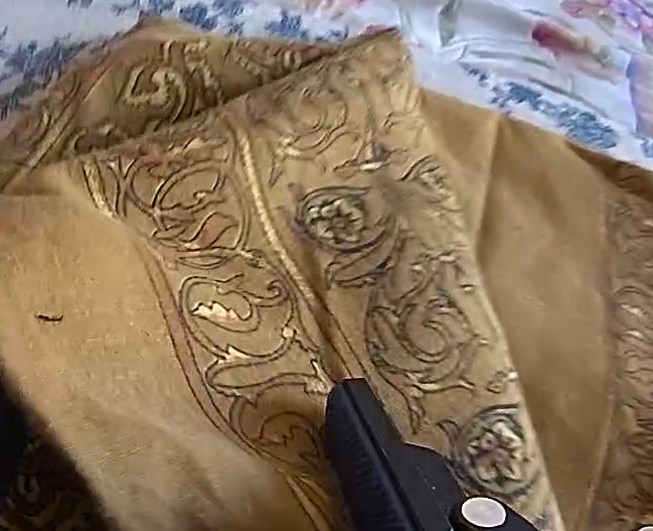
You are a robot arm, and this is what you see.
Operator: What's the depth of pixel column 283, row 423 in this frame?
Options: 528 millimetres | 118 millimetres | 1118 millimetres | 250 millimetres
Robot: 118 millimetres
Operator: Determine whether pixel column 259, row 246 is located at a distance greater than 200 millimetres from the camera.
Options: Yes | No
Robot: No
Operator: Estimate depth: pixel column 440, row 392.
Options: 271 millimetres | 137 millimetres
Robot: 137 millimetres
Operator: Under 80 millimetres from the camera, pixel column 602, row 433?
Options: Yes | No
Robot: No
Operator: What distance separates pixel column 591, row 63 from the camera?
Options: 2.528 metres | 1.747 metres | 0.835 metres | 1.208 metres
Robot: 0.835 metres
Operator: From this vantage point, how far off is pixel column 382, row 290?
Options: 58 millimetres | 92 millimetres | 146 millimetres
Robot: 146 millimetres
